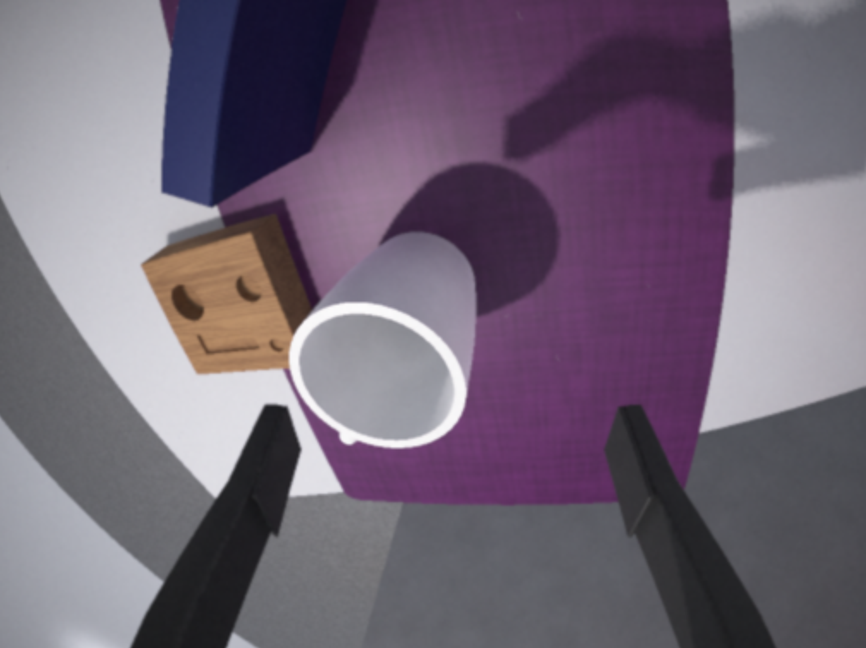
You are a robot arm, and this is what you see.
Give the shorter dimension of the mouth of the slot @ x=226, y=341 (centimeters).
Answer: About 1.5 cm.
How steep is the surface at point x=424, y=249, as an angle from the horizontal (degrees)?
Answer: About 83°.
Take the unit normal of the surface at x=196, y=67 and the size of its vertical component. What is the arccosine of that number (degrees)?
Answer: About 0°.
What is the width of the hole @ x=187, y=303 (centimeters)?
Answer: About 2.7 cm.
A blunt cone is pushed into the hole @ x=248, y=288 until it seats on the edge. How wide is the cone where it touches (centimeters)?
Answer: About 1.8 cm.
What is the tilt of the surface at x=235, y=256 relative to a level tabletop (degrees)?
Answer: About 0°.
